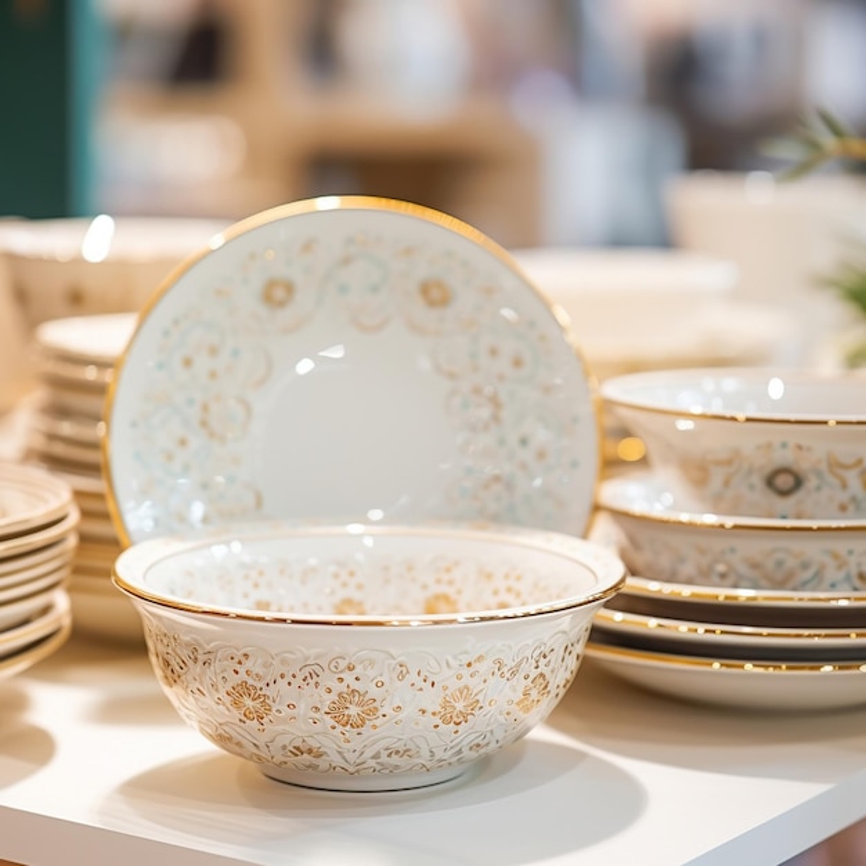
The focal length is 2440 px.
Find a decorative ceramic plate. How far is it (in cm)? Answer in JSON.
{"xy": [349, 383], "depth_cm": 110.0}
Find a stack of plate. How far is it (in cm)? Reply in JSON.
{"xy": [79, 451], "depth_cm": 112.8}
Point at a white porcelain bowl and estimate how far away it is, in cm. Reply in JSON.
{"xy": [367, 643], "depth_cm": 89.3}
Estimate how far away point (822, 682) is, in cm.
100.6
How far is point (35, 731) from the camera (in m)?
1.004
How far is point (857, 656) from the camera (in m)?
1.010
